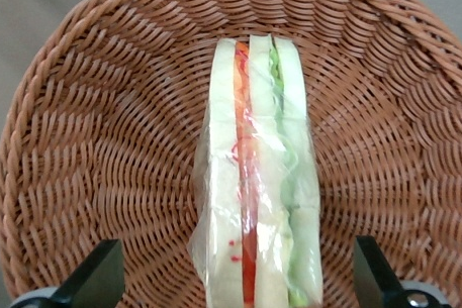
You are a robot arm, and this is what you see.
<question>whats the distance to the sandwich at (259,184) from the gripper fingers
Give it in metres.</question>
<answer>0.021</answer>
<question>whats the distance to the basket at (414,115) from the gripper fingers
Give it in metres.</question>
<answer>0.128</answer>
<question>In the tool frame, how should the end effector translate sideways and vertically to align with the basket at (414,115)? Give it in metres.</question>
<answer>right by 0.101 / up by 0.031</answer>
